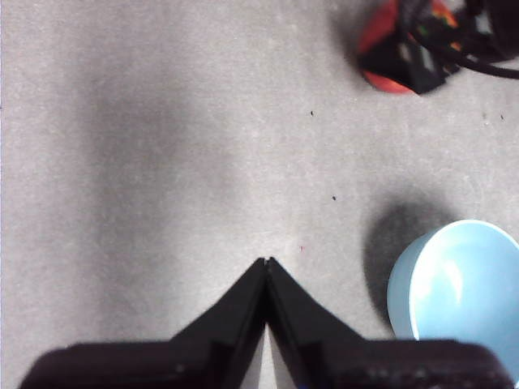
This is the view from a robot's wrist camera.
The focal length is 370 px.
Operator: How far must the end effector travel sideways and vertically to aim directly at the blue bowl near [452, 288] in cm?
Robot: 16.1 to the right and 11.7 down
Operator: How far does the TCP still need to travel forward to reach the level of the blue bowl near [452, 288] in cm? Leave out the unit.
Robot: 16.7
